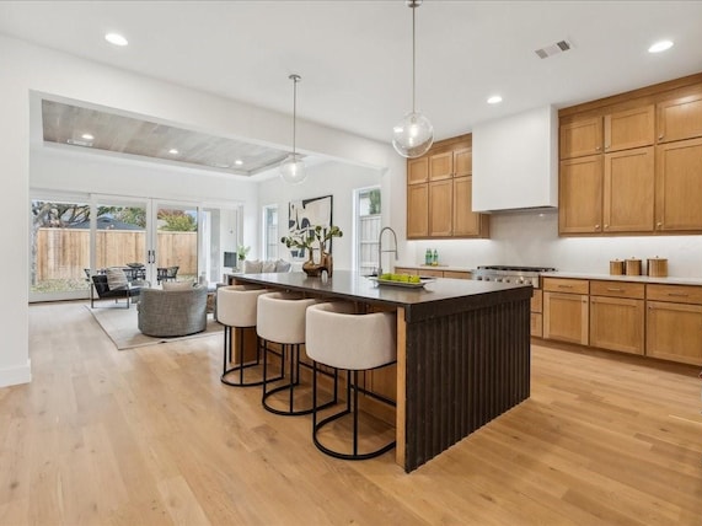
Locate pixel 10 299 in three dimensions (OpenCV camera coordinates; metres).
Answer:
(-2.83, 0.30, 3.08)

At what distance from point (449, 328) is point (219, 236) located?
8489mm

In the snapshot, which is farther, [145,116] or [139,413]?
[145,116]

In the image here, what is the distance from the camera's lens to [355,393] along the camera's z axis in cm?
210

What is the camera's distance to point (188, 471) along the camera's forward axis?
1959 millimetres

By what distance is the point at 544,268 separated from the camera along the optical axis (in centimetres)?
497

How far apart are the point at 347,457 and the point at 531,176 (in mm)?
4064

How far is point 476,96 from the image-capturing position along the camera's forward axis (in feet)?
14.2

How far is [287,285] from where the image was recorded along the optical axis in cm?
286

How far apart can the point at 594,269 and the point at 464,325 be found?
10.6 ft

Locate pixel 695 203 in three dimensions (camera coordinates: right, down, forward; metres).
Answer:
(3.33, -0.58, 3.72)

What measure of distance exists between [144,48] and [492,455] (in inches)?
162

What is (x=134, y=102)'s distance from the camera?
373 cm

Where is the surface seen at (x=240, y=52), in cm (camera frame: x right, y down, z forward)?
(-99, -189, 337)

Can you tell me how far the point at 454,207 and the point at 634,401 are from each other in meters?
3.43

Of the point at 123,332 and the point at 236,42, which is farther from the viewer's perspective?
the point at 123,332

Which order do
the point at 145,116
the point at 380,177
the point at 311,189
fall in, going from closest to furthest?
1. the point at 145,116
2. the point at 380,177
3. the point at 311,189

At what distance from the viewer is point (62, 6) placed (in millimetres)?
2736

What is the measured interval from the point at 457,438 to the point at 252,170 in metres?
7.91

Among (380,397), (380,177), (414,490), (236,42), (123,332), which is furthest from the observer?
(380,177)

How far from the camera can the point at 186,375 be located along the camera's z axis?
3404 millimetres

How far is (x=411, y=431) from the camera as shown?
79.8 inches

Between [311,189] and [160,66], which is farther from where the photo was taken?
[311,189]
